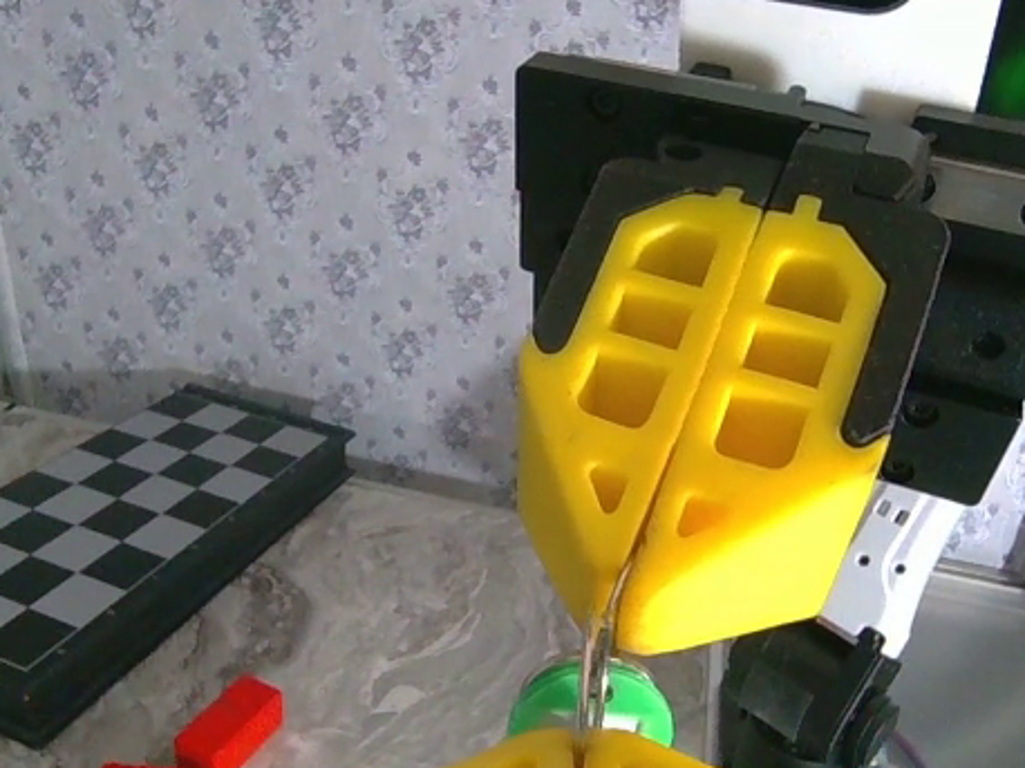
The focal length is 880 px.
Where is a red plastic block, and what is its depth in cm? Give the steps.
Pixel: (233, 726)
Endpoints: (208, 708), (251, 750)
Span in the image = √((251 - 208)² + (750 - 708)²) = 60 px
Actual span ≈ 3.5 cm
Depth = focal length × actual span / span in the image = 880 × 3.5 / 60 = 51.3 cm
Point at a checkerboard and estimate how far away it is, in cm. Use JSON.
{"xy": [66, 574], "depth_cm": 57.4}
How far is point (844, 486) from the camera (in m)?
0.109
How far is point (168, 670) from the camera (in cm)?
56.9
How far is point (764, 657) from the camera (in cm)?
47.0
